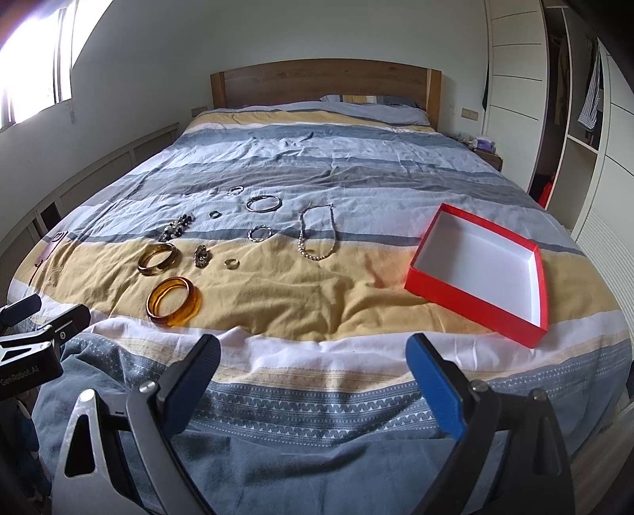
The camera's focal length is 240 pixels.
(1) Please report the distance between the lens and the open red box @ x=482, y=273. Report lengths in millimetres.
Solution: About 311mm
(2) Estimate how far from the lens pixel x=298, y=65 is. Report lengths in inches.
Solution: About 55.2in
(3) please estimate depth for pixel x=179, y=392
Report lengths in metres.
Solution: About 0.065m
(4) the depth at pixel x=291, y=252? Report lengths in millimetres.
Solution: About 354mm
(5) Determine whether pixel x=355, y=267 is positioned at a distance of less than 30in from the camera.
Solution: Yes
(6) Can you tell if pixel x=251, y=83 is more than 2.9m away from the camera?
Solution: No
